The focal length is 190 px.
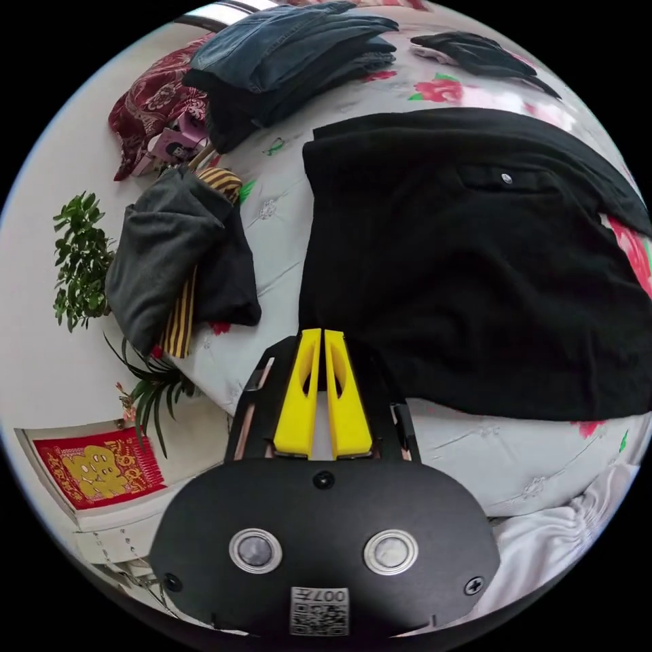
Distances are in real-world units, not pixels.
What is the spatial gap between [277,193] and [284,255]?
0.10 m

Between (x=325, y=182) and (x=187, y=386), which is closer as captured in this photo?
(x=325, y=182)

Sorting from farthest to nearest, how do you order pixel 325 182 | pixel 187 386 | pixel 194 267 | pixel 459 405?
pixel 187 386 → pixel 194 267 → pixel 325 182 → pixel 459 405

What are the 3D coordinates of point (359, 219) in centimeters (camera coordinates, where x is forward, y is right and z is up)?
(16.6, 3.0, 11.0)

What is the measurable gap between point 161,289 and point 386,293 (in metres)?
0.27

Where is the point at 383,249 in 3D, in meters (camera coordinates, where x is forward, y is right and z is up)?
(0.155, 0.048, 0.072)

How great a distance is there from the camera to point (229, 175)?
208mm

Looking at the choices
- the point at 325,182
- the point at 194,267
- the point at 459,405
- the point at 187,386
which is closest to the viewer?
the point at 459,405

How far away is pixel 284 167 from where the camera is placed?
219mm

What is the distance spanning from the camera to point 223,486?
0.04 m

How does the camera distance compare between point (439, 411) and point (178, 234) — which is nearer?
point (439, 411)

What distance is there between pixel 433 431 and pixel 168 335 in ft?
1.24

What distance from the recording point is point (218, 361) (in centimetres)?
26.1

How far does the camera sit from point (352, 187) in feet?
0.53

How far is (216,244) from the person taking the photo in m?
0.22

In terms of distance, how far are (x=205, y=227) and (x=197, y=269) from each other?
75mm

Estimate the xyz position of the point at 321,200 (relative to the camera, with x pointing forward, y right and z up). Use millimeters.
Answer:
(180, -7, 142)

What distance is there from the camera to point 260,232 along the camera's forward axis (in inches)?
9.12

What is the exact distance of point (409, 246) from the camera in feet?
0.45

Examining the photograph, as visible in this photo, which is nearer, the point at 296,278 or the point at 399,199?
the point at 399,199

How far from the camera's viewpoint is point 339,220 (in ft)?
0.57

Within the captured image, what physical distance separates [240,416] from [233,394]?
211 mm

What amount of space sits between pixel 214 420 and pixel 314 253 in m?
1.82
